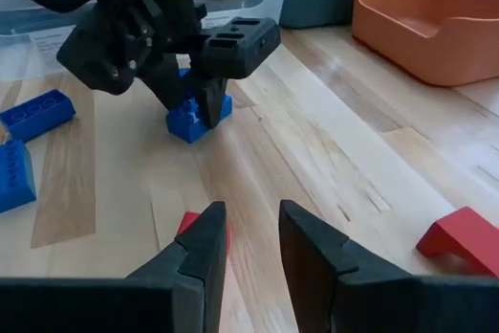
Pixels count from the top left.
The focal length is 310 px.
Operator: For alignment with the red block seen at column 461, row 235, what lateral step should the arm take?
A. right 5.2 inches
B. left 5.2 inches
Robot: A
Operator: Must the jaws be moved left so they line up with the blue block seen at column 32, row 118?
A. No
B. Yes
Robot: B
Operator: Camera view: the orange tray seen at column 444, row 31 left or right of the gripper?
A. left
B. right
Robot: B
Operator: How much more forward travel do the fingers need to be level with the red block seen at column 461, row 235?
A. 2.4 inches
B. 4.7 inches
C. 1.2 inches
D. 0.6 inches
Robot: A
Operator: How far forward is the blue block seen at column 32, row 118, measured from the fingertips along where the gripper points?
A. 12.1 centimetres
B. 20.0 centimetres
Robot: B
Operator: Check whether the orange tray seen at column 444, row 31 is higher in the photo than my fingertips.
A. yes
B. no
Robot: A
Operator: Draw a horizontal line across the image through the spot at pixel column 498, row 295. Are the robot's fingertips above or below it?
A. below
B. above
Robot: B
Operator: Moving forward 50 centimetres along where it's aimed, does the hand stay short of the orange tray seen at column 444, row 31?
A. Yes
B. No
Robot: B
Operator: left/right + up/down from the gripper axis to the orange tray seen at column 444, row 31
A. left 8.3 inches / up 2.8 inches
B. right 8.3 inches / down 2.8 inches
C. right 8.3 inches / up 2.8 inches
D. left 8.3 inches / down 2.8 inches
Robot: C
